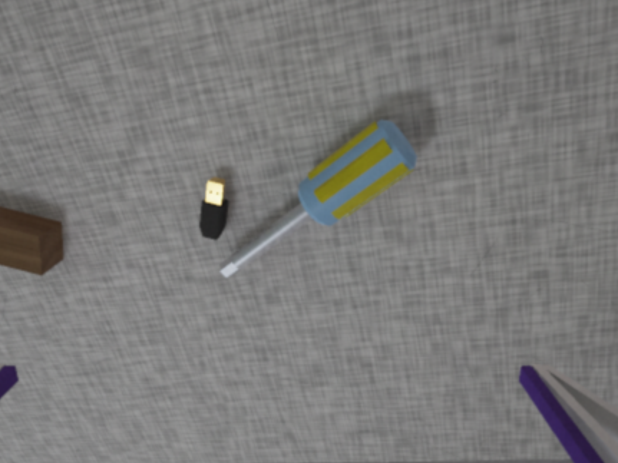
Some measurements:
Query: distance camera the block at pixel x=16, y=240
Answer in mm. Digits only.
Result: 253
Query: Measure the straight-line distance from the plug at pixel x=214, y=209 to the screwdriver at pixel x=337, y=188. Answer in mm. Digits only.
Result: 72
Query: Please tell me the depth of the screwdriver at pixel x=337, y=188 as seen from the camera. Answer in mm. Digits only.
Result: 200
